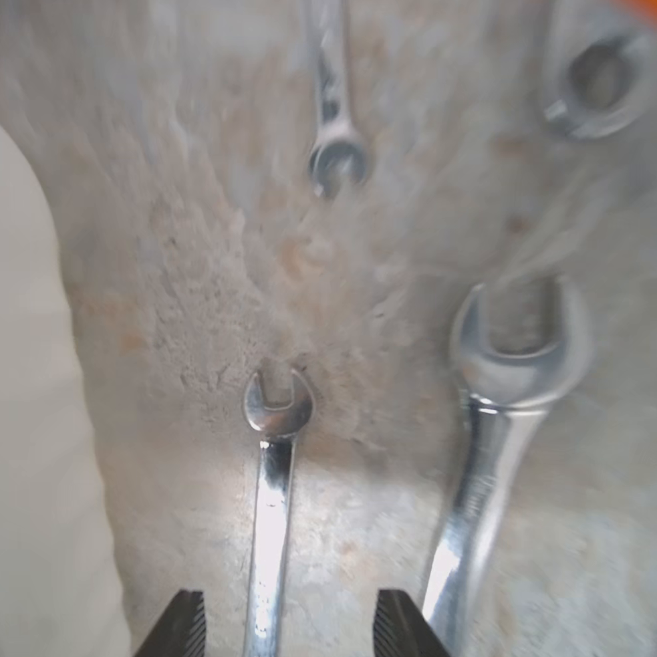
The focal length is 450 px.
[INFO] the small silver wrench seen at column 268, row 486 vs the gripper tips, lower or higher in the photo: higher
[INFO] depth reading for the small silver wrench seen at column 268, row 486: 13.1 cm
